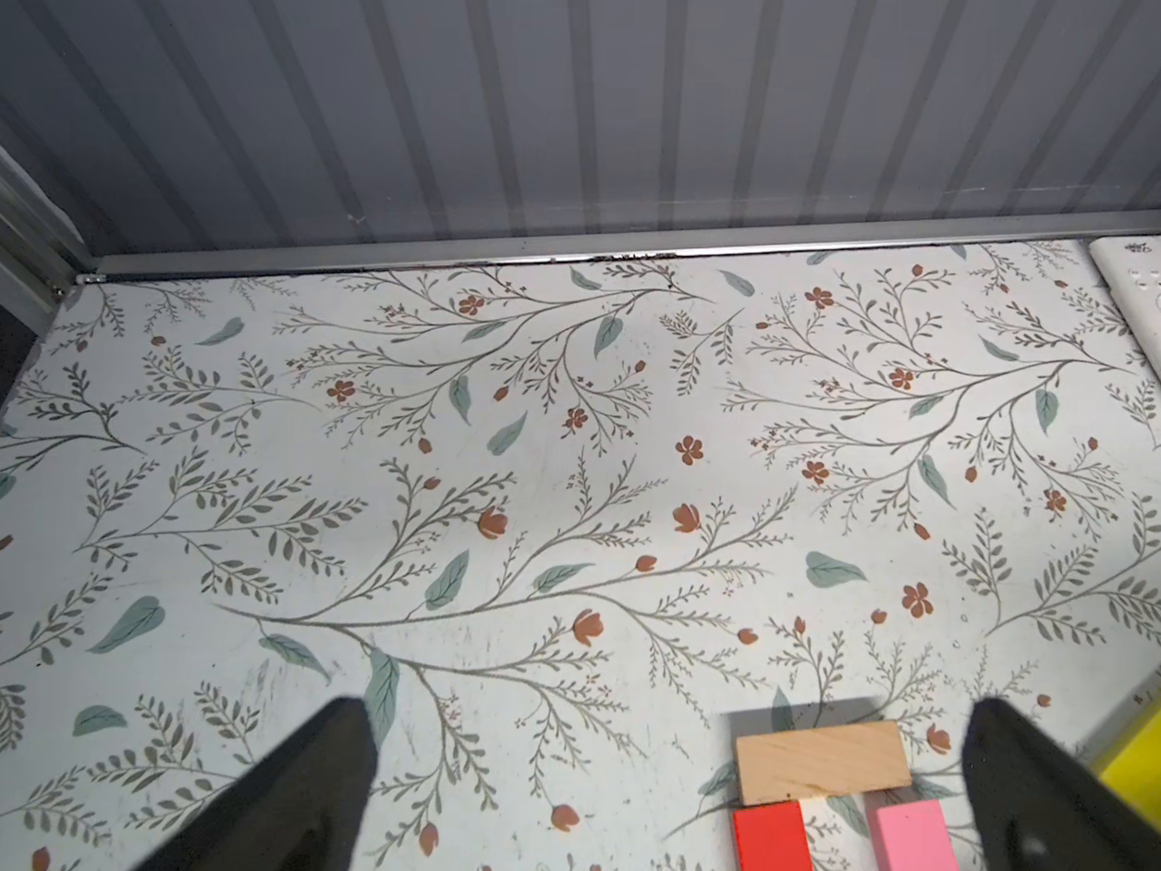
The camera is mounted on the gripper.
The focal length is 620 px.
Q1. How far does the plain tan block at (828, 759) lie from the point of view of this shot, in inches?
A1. Around 10.8 in.

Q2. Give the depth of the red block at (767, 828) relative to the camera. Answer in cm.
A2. Around 25.9 cm.

